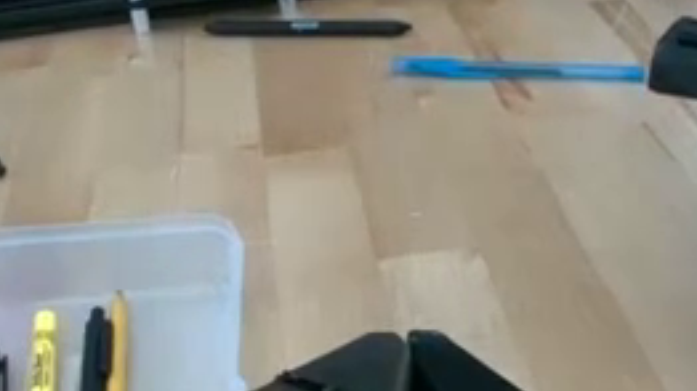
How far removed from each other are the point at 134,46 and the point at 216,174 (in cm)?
18.0

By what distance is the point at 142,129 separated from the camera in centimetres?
51.0

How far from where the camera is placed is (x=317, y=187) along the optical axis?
1.474 ft

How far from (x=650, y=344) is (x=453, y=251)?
97 millimetres

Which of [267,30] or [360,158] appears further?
[267,30]

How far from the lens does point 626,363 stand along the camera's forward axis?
1.113ft

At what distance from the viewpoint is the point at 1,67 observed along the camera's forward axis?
587 millimetres

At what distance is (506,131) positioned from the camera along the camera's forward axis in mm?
479

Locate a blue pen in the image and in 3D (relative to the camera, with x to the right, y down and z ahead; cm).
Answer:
(517, 73), at (10.1, -7.3, 52.6)

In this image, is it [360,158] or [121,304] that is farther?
[360,158]

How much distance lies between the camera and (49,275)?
0.375 m

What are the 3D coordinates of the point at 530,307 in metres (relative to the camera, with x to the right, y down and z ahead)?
(0.078, 0.048, 0.369)

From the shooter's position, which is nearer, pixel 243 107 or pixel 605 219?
pixel 605 219

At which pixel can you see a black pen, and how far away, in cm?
(307, 30), 58.8 cm

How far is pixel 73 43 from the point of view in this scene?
2.002 feet

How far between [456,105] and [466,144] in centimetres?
4.2

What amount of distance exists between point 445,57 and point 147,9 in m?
0.218

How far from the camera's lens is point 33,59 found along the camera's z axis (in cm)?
59.5

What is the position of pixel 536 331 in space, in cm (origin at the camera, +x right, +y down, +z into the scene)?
(7.7, 5.6, 35.7)
